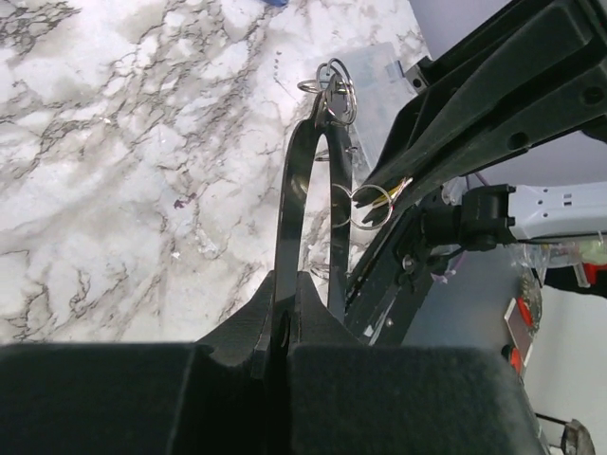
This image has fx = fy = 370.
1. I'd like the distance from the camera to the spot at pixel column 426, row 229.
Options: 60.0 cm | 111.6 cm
60.0 cm
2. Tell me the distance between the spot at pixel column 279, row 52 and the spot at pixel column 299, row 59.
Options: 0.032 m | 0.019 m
0.032 m
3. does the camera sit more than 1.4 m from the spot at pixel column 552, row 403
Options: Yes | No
Yes
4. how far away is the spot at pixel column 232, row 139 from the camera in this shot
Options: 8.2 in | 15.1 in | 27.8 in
15.1 in
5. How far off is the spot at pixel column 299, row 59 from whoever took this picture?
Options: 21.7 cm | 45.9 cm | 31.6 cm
45.9 cm
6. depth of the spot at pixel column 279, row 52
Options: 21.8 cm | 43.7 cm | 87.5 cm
43.7 cm
